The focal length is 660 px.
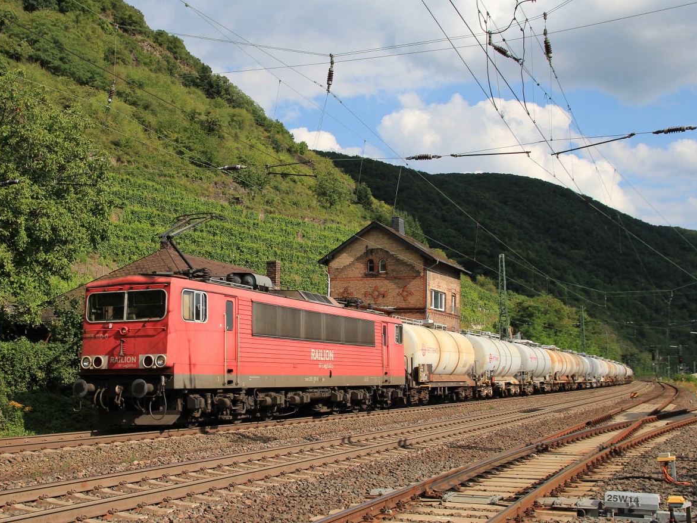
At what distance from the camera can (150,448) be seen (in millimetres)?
12652

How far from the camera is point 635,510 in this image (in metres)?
7.61

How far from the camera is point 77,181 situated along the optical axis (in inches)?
851

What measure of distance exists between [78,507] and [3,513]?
88 centimetres

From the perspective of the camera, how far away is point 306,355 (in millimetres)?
18959

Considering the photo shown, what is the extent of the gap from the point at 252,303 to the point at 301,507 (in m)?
8.76

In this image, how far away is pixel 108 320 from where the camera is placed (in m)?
15.2

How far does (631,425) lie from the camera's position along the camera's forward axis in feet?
65.5

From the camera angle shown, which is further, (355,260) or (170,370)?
(355,260)

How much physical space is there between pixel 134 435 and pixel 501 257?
40.7m

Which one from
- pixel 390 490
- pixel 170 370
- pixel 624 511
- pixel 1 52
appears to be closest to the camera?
pixel 624 511

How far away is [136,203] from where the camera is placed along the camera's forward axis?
56153mm

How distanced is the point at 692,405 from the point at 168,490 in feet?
105

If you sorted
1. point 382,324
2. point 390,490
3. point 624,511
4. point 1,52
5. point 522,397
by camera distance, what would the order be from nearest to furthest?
point 624,511, point 390,490, point 382,324, point 522,397, point 1,52

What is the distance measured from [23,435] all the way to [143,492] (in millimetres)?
10584

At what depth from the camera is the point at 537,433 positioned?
57.3 feet

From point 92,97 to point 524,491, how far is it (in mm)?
76707

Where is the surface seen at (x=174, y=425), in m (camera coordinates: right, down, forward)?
(-4.42, 4.17, 16.83)

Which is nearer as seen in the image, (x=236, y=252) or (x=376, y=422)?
(x=376, y=422)

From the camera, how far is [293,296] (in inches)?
752

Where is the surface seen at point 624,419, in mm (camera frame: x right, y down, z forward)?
(10046, 5727, 23997)

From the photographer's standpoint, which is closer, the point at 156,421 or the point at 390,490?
the point at 390,490

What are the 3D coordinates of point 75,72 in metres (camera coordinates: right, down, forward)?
(-32.54, -22.51, 78.91)
